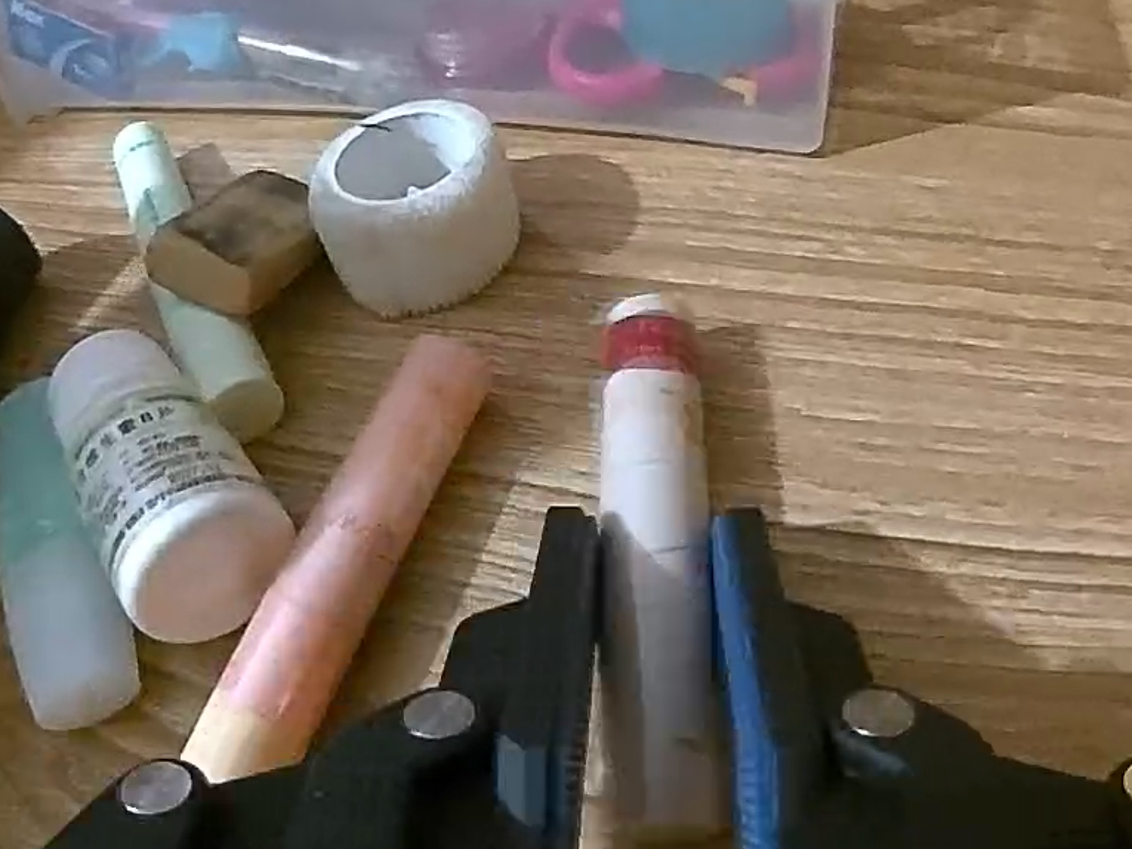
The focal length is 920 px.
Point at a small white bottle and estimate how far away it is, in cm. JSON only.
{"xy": [163, 488], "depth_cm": 11.2}
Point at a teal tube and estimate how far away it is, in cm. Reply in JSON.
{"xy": [55, 592], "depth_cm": 12.0}
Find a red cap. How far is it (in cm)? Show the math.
Position in the image: (651, 342)
Edges: (602, 341), (694, 345)
Size in the image = √((694 - 602)² + (345 - 341)²) = 92 px
Actual size ≈ 1.4 cm
Depth = focal length · actual size / size in the image = 920 · 1.4 / 92 = 14.0 cm
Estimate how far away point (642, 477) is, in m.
0.123
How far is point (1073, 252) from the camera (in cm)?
16.5
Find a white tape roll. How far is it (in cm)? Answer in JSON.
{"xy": [412, 207], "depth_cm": 15.4}
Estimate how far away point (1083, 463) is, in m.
0.135
